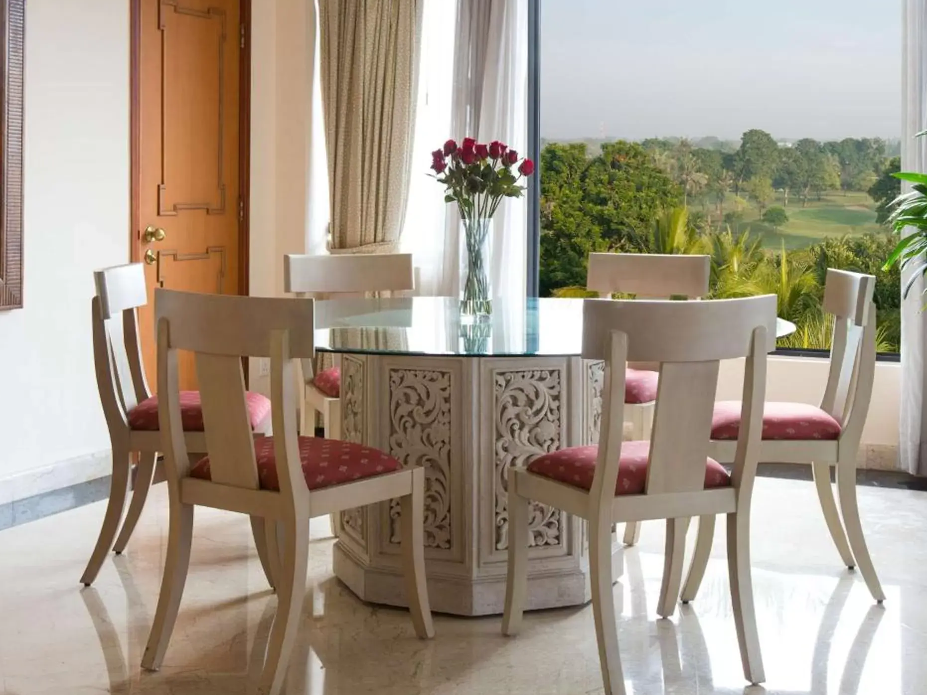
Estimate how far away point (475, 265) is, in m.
4.086
